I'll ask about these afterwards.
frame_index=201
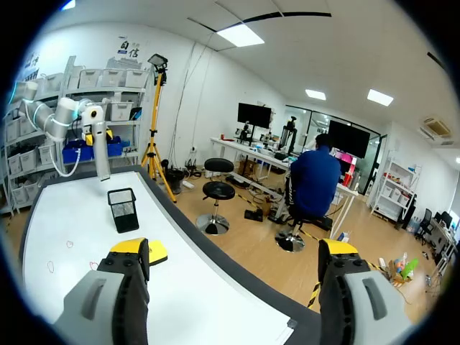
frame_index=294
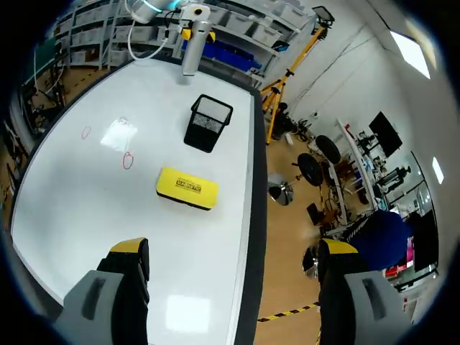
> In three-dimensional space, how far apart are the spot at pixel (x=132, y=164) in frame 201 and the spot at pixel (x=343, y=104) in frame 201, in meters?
5.59
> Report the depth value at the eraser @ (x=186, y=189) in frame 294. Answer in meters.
0.26
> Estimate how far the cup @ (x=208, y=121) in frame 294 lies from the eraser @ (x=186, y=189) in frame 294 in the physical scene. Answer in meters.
0.13
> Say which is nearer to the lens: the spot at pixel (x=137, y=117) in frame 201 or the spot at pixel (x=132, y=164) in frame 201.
spot at pixel (x=137, y=117) in frame 201
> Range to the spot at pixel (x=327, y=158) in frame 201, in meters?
1.16
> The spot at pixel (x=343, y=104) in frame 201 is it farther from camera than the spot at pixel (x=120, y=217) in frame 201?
Yes
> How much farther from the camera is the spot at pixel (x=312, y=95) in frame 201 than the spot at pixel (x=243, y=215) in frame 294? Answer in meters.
3.58
